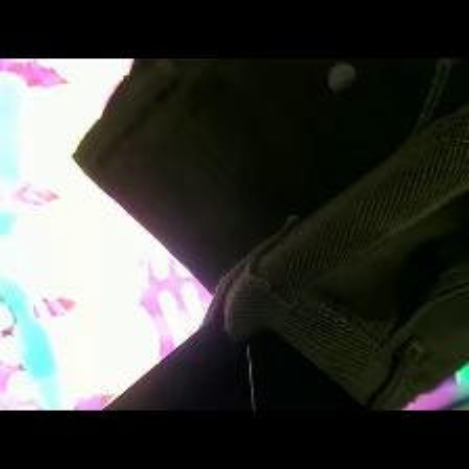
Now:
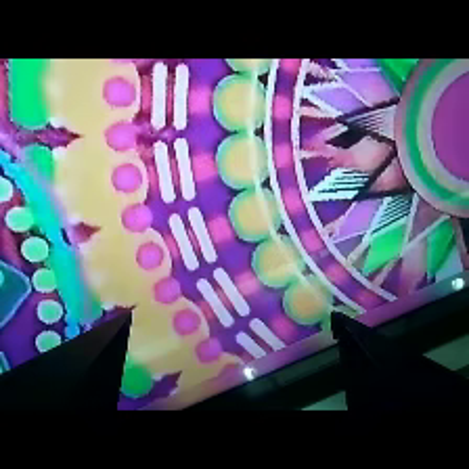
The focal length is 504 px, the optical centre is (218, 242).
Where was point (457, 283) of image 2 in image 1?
out of view
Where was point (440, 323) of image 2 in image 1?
out of view
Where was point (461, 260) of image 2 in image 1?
out of view
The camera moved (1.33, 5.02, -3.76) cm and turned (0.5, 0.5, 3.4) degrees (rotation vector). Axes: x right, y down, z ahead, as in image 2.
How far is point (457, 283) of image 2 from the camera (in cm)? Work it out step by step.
Same point in image 1: out of view, so can't triangulate
Depth by eye ≈ 35.1 cm
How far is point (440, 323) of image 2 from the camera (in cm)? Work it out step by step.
Same point in image 1: out of view, so can't triangulate
Depth by eye ≈ 35.4 cm
